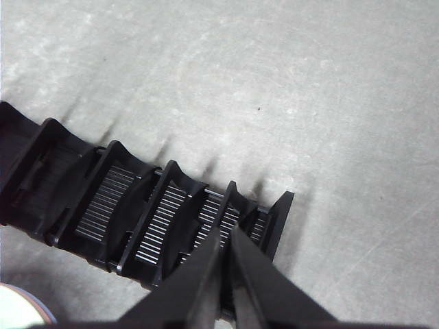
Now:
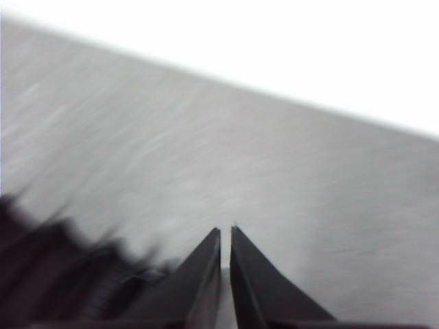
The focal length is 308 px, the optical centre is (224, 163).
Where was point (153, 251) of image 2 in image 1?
[205, 171]
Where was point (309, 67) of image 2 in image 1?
out of view
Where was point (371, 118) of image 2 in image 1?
out of view
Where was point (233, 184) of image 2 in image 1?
[289, 92]
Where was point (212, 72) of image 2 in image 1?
out of view
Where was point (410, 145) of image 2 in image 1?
out of view
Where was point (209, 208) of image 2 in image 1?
[262, 122]
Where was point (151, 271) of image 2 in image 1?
[203, 191]
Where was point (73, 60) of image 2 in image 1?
out of view
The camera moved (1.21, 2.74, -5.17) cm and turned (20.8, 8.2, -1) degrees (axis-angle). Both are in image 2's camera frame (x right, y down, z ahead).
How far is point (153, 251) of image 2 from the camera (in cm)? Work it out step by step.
In image 1: (205, 171)
Lens distortion: small
Without the rotation = (205, 171) rotated by (-20.8, -8.2, 1) degrees = (155, 290)
Disparity in y = 290 - 251 = 39 px
Pixels from centre = 290 - 163 = 127 px
Depth = (focal length * move down - pixels from centre * move ahead) / disparity = (308 * 2.74 - 127 * (-5.17)) / 39 = (843.92 - (-656.59)) / 39 = 1500.51 / 39 = 38.5 cm
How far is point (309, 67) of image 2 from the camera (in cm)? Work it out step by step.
In image 1: out of view, so can't triangulate
Estimated depth: about 55.1 cm
